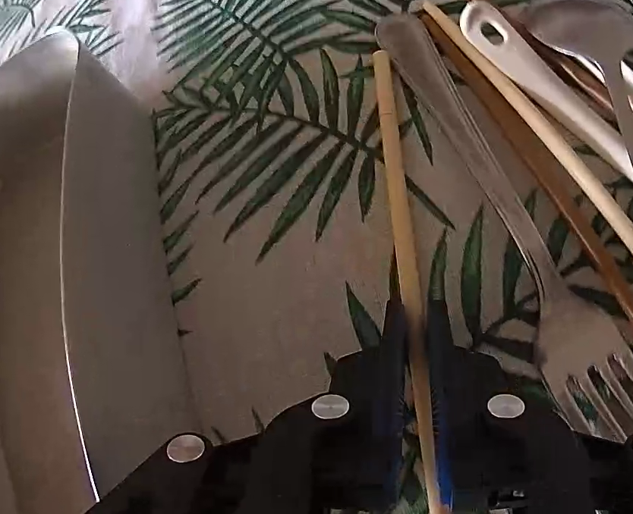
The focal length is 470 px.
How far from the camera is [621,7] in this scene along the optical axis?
13.4cm

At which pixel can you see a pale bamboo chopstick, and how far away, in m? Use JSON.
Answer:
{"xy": [398, 169], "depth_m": 0.141}

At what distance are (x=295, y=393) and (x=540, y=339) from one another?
72 millimetres

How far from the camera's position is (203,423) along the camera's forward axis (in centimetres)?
14.1

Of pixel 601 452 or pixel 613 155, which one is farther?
pixel 613 155

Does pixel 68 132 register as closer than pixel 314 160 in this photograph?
Yes

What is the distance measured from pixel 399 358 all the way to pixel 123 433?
0.07 m

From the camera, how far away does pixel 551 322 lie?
118mm

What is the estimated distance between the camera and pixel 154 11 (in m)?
0.20

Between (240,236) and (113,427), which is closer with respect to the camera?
(113,427)

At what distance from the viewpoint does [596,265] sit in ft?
0.38

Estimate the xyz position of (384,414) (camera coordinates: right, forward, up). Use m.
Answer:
(0.012, 0.083, -0.030)

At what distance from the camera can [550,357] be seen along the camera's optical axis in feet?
0.38

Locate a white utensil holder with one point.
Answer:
[0, 214]

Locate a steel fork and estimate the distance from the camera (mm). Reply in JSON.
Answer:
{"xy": [493, 177], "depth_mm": 134}

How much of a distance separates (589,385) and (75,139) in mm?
161

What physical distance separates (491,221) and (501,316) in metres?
0.03

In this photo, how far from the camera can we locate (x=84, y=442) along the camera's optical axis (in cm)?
8.9

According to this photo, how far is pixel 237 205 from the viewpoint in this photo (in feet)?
0.52

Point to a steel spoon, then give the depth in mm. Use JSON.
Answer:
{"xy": [584, 29], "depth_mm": 133}

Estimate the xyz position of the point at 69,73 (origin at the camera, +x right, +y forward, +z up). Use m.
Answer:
(-0.100, 0.154, 0.066)
